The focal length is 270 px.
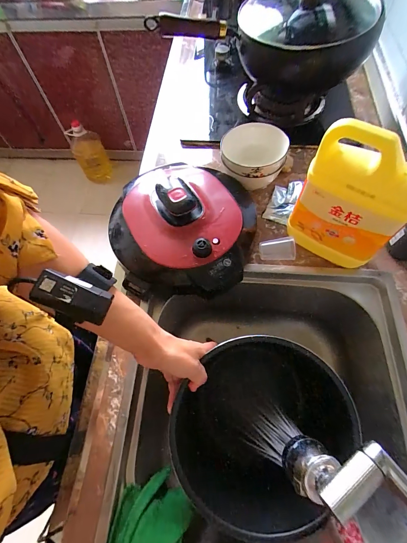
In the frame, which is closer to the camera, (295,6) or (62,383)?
(62,383)

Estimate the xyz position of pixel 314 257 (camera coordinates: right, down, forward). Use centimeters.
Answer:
(20.7, -2.6, 50.5)

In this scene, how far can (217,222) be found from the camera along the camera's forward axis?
45.1 centimetres

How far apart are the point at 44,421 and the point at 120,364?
12.6cm

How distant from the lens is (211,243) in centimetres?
42.9

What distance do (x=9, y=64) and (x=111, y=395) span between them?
1573 mm

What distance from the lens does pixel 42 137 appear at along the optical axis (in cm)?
153.4

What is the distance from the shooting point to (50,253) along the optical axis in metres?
0.275

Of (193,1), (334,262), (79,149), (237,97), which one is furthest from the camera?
(79,149)

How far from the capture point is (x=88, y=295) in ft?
0.837

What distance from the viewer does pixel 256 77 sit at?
615 millimetres

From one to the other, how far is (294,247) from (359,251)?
0.100 m

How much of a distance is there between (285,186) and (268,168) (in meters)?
0.105

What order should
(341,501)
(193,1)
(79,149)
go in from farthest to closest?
1. (79,149)
2. (193,1)
3. (341,501)

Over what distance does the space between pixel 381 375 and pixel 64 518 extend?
529mm

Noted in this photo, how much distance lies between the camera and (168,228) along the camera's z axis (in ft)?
1.466

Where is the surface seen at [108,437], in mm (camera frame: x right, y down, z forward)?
(-134, 233, 380)

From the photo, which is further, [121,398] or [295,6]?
[295,6]

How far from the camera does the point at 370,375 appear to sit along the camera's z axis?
0.489 meters

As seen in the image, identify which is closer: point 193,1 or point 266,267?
point 266,267

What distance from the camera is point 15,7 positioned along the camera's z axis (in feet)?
3.409

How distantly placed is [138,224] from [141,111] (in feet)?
4.004

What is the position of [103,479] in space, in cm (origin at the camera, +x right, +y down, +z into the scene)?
(-13.2, 27.5, 36.0)
